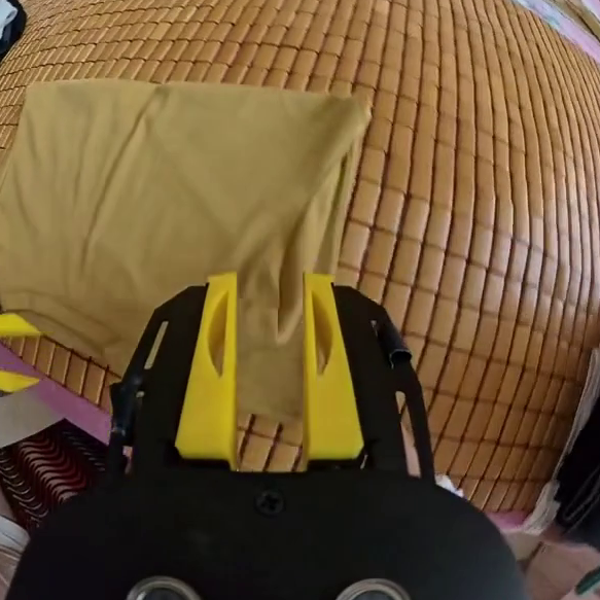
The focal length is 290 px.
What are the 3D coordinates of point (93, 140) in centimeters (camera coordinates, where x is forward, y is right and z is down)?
(21.8, -21.2, -16.3)

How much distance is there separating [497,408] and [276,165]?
28.6 centimetres

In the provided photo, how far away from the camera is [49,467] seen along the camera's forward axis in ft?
0.84

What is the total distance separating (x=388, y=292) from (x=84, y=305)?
0.849 feet

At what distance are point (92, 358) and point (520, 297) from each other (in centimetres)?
38.6

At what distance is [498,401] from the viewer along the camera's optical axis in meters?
0.22

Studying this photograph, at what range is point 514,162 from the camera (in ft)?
0.75

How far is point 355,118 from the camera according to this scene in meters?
0.22

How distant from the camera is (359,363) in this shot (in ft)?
0.27

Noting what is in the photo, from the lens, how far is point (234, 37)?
9.07 inches

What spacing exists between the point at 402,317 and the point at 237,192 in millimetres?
165

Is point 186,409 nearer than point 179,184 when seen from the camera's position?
Yes

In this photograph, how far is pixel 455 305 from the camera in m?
0.22

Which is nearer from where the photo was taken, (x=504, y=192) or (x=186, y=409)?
(x=186, y=409)

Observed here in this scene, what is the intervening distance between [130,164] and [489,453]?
427 millimetres

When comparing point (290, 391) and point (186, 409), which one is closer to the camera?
point (186, 409)

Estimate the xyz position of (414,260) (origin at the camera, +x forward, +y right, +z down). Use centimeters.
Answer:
(21.9, 9.1, -3.0)

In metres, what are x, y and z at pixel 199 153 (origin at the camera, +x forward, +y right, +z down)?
(0.220, -0.087, -0.127)

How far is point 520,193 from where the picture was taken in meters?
0.23

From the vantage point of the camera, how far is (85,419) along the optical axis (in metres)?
0.22

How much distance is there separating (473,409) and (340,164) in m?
0.24
